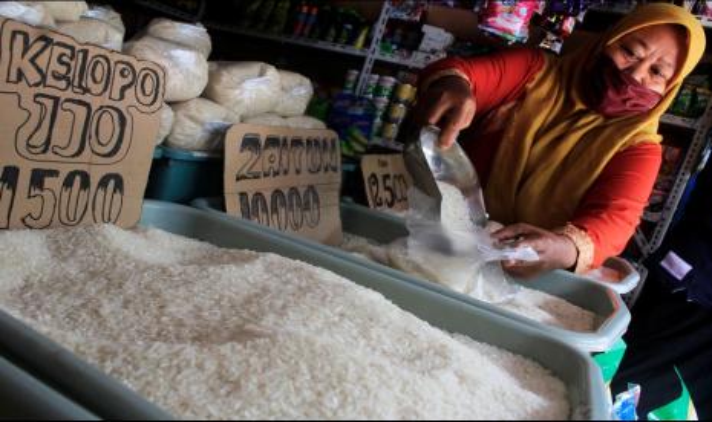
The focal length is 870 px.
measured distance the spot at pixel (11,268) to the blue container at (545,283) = 0.99 m
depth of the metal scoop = 1.60 m
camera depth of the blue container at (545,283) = 1.72 m
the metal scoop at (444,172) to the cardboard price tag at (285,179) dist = 0.35 m
